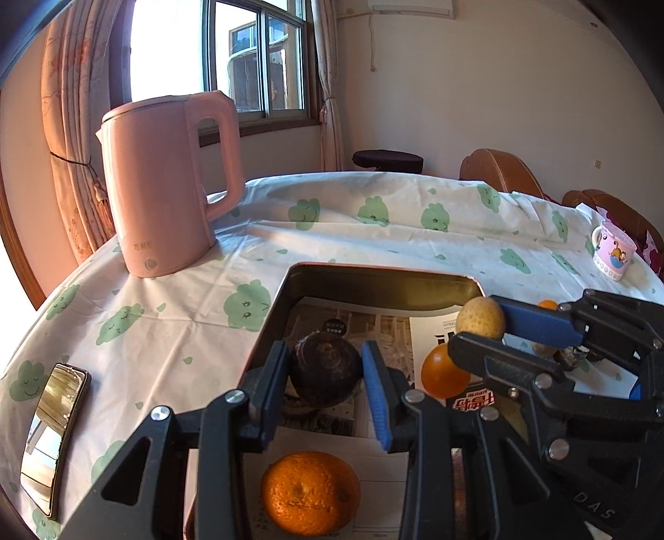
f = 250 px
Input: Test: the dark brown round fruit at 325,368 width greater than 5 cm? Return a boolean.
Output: false
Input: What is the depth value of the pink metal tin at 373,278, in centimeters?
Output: Estimated at 19.3 cm.
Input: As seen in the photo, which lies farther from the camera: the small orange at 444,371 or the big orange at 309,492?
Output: Looks like the small orange.
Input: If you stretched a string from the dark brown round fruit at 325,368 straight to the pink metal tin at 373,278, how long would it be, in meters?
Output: 0.102 m
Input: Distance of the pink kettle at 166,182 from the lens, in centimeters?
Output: Depth: 22.7 cm.
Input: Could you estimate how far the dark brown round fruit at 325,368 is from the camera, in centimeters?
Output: It's 10.8 cm away.
